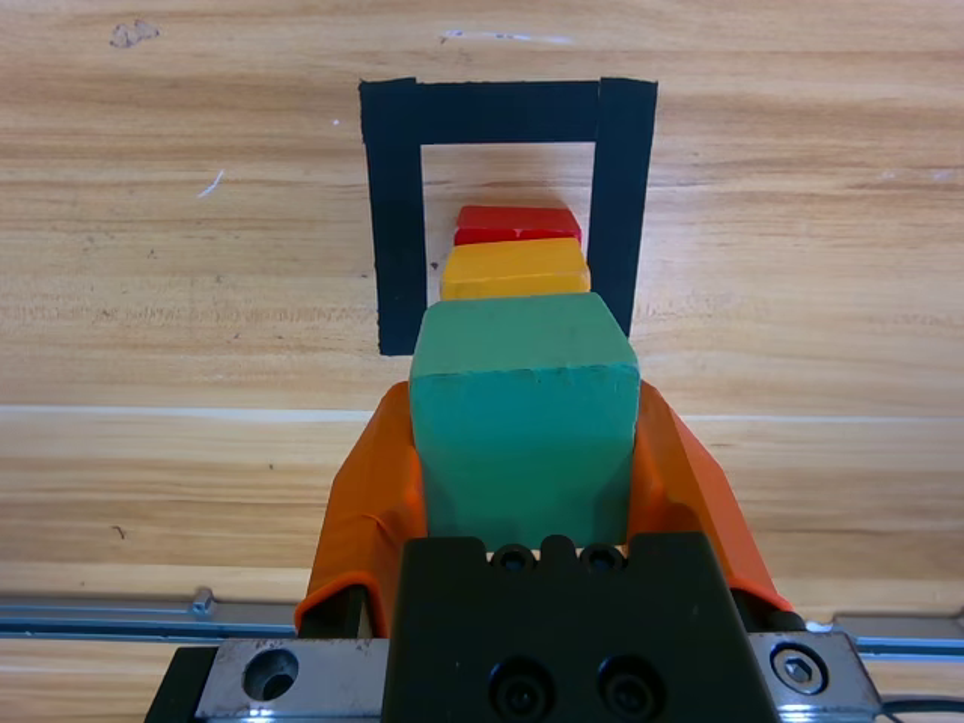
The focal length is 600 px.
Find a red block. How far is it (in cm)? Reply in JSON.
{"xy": [517, 225], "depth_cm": 19.0}
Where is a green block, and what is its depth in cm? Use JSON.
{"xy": [520, 405], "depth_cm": 11.1}
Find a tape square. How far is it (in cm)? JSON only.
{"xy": [399, 211], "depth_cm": 22.2}
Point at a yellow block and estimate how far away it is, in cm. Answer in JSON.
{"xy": [514, 271], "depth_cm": 15.6}
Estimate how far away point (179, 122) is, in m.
0.211
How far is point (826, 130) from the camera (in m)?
0.206
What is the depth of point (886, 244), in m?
0.222
